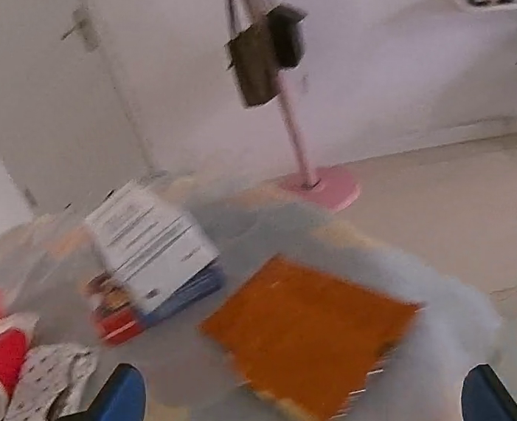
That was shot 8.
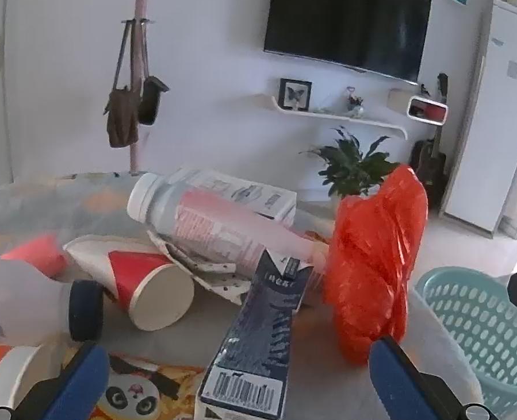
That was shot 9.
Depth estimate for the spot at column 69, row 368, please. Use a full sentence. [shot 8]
From the lens, the spot at column 69, row 368 is about 26.5 centimetres away.
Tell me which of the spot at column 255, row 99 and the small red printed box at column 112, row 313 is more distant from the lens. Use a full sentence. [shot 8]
From the camera's viewpoint, the farther of the spot at column 255, row 99 and the small red printed box at column 112, row 313 is the spot at column 255, row 99.
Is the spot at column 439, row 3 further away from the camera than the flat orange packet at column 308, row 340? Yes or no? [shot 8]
Yes
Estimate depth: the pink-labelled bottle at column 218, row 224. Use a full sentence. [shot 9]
The camera is separated from the pink-labelled bottle at column 218, row 224 by 25.7 centimetres.
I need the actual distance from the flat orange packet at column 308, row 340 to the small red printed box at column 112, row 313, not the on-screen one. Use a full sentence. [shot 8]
The segment joining the flat orange packet at column 308, row 340 and the small red printed box at column 112, row 313 has a length of 13.2 centimetres.
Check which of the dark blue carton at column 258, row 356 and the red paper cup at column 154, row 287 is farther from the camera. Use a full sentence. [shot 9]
Checking the dark blue carton at column 258, row 356 against the red paper cup at column 154, row 287, the farther from the camera turns out to be the red paper cup.
